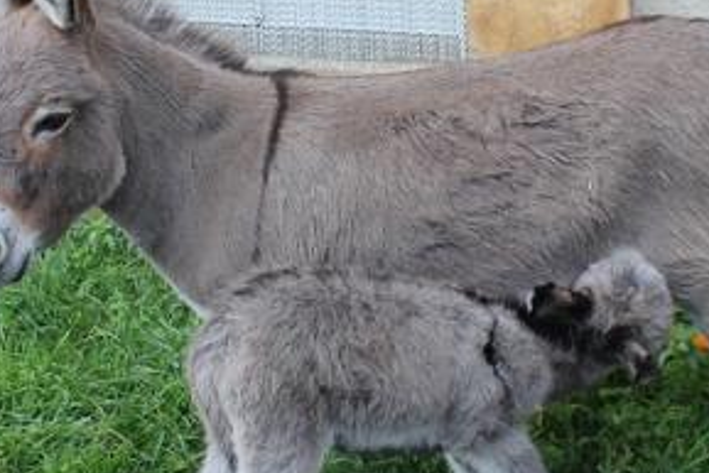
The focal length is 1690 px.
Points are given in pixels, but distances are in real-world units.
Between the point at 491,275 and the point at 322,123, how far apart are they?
0.52 m

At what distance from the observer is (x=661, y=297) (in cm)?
372

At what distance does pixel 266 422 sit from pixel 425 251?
0.59 meters

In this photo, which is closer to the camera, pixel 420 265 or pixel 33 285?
pixel 420 265

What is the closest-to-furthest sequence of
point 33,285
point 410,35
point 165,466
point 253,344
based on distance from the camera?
point 253,344, point 165,466, point 33,285, point 410,35

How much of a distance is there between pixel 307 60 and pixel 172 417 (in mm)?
2310

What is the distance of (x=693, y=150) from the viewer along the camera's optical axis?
383 centimetres

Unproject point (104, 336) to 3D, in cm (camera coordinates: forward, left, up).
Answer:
(478, 70, -28)

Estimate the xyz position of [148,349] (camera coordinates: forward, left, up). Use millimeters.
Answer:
(4686, 566, -311)

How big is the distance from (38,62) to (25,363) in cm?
119

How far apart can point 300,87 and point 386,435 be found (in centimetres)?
92

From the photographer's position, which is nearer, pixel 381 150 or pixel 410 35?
pixel 381 150

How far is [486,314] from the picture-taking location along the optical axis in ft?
11.8

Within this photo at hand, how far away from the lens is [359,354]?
3.48 m

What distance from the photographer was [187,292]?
388cm

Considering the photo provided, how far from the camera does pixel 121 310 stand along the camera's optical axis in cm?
490

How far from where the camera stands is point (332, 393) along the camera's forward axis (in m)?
3.48

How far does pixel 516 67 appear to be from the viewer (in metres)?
3.94

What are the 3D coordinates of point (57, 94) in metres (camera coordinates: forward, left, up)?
(3.64, 0.63, 0.30)

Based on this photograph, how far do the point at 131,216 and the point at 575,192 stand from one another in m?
1.01

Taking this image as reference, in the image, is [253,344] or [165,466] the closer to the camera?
[253,344]

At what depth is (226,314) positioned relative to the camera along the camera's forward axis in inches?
138

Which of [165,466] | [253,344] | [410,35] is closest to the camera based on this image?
[253,344]
